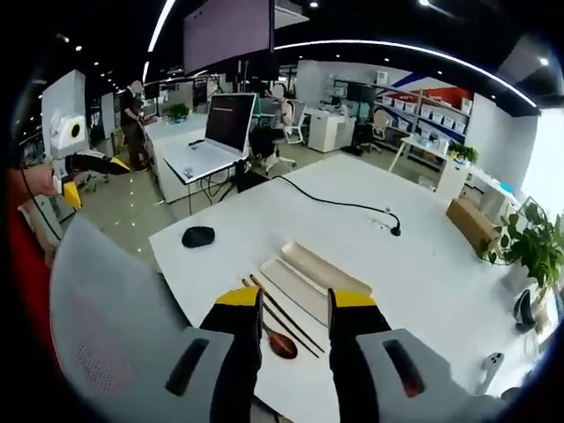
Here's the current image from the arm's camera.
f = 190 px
<question>Given the spoon @ (280, 345) and point (179, 141), return the one closer to the camera.</question>
<answer>the spoon @ (280, 345)</answer>
<question>What's the depth to the open case @ (305, 280)? Answer in cm. Roughly is fine. Spell it out.</question>
<answer>forty centimetres</answer>
<question>I'd like to know which is nearer the camera: point (155, 264) or point (307, 87).</question>
<answer>point (155, 264)</answer>
<question>So how far away from us is point (320, 70) in this picture? Answer in cm. Roughly is fine. Spell it out.</question>
<answer>five hundred forty-one centimetres</answer>
